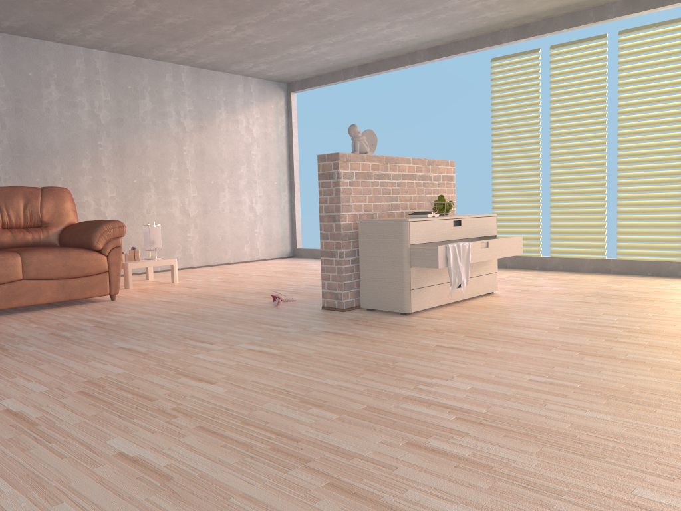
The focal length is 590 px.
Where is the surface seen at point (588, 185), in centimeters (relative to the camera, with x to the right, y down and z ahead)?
(237, -67, 564)

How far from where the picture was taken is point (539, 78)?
5.87 meters

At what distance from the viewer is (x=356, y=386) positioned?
2289 mm

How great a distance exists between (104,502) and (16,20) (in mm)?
5323

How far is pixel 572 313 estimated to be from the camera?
3645 mm

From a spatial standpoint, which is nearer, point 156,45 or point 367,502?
point 367,502

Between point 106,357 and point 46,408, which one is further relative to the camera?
point 106,357

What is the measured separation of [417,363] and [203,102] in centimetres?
569

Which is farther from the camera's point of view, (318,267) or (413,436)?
(318,267)

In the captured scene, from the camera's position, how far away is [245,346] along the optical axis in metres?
3.03

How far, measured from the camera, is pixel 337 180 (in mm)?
3889

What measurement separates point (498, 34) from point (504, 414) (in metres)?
5.14

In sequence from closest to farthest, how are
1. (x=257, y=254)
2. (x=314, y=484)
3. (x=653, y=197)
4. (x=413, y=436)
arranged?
(x=314, y=484) < (x=413, y=436) < (x=653, y=197) < (x=257, y=254)

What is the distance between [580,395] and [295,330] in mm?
1706

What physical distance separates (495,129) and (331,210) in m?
3.03

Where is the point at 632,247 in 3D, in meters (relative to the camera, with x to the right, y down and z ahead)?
(2.68, -0.08, 5.41)

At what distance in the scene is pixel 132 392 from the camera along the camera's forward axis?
2308mm

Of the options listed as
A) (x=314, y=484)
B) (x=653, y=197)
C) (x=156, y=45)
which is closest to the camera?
(x=314, y=484)

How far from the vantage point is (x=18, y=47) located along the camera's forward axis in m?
5.79

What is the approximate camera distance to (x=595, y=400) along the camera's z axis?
205 centimetres

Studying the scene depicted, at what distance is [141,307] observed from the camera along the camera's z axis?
4385 millimetres

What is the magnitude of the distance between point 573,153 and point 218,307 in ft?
12.1

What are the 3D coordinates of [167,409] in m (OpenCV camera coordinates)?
(-0.61, 0.55, 2.09)
